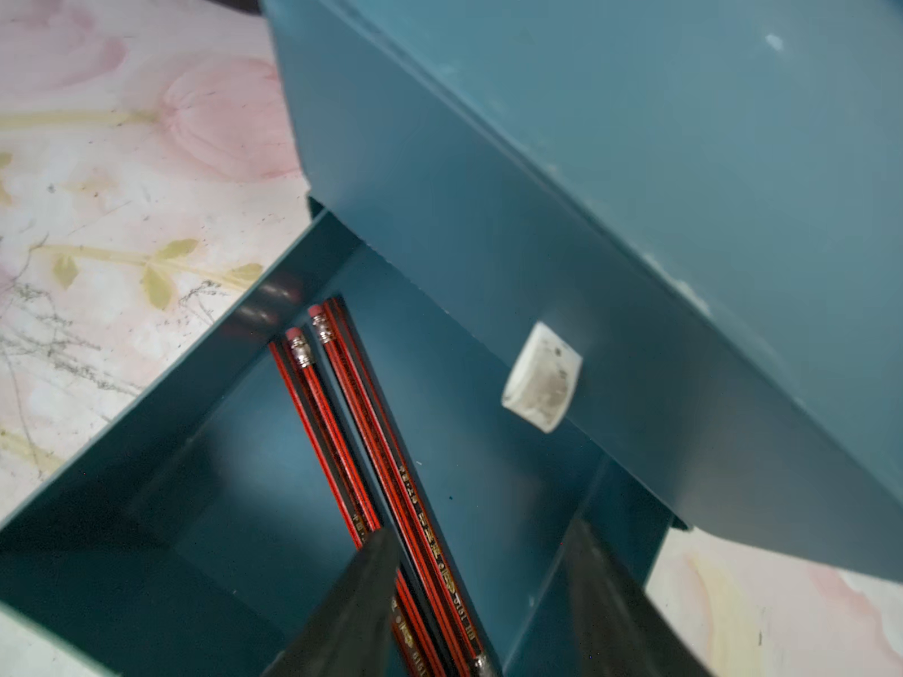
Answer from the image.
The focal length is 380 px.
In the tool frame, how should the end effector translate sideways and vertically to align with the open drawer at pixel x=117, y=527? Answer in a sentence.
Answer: It's 14.4 cm left and 4.4 cm down in the gripper's frame.
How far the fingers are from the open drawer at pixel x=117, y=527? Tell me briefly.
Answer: 15.5 cm, roughly.
